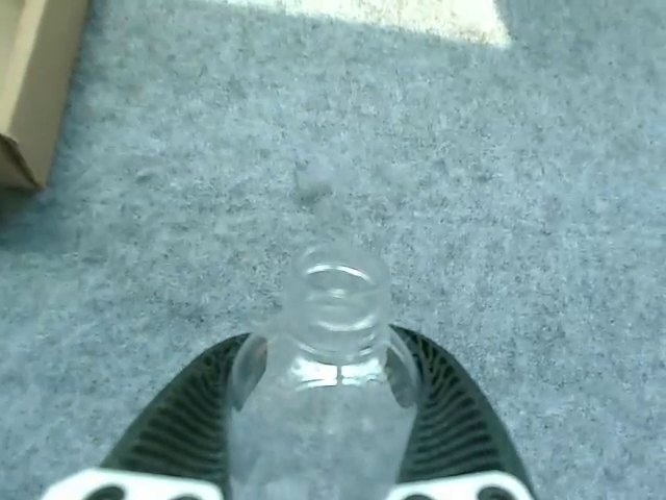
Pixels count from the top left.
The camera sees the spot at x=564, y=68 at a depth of 0.249 m.
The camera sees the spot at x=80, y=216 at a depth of 0.168 m.
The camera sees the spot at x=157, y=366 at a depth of 0.163 m.
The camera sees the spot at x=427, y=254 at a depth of 0.201 m.
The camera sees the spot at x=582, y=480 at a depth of 0.196 m.
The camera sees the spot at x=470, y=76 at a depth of 0.230 m.
